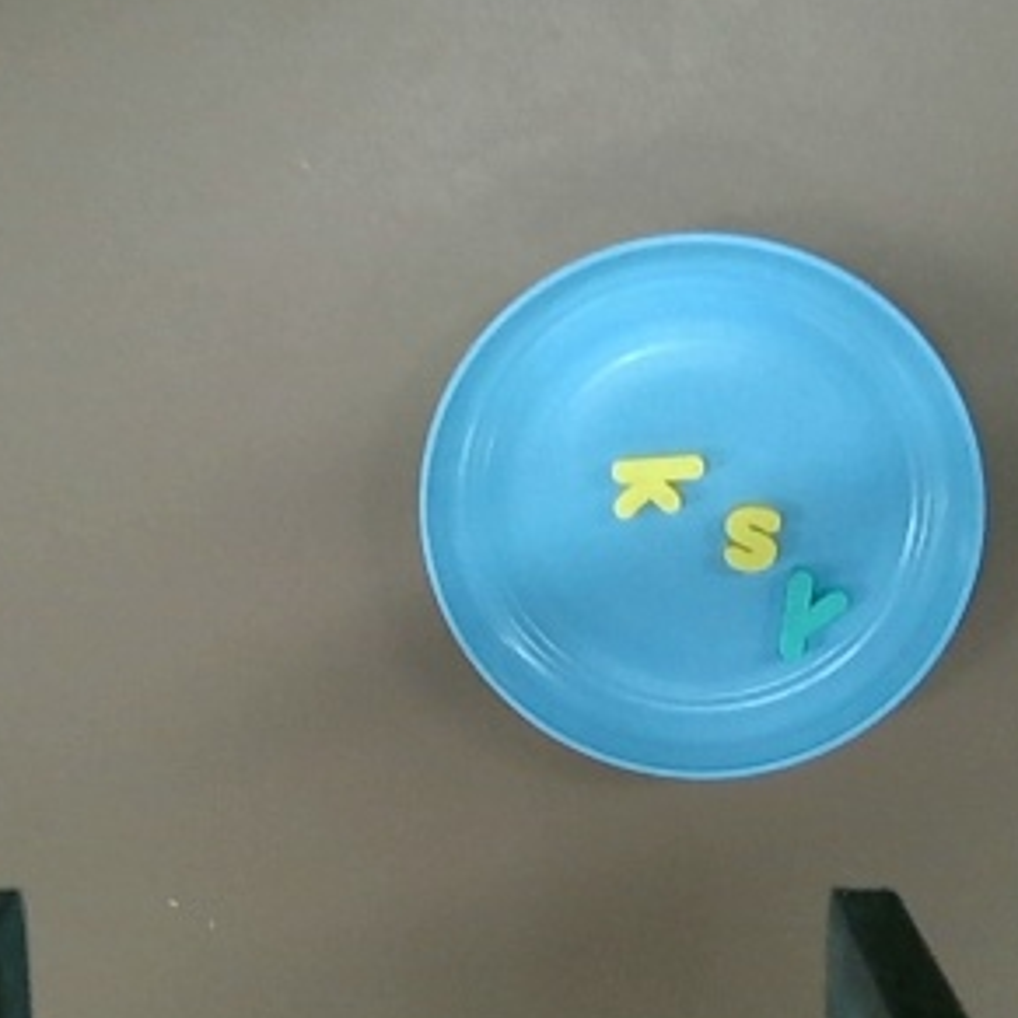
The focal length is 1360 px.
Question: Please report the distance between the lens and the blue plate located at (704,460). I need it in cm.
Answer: The depth is 49.3 centimeters.

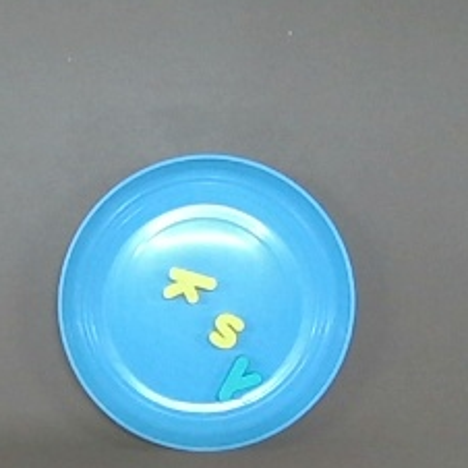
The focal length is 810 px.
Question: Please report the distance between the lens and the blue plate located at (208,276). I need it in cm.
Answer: The depth is 55.1 centimeters.

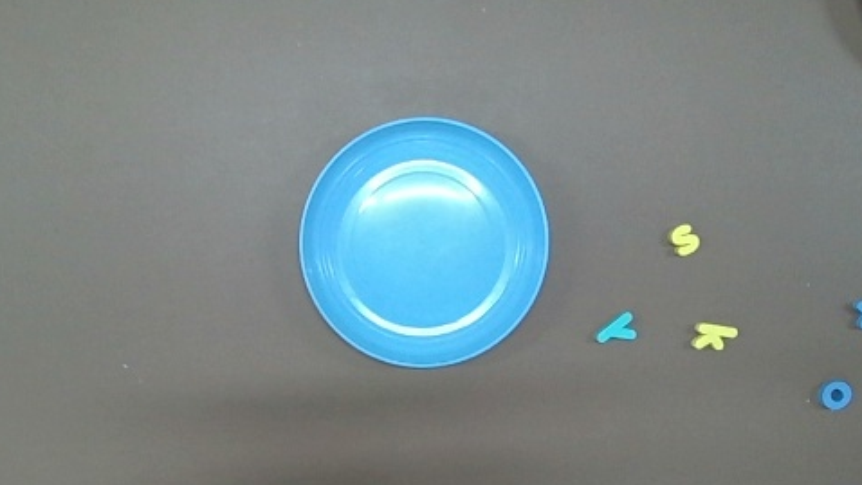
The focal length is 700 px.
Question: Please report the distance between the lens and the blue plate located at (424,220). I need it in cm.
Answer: The depth is 57.1 centimeters.

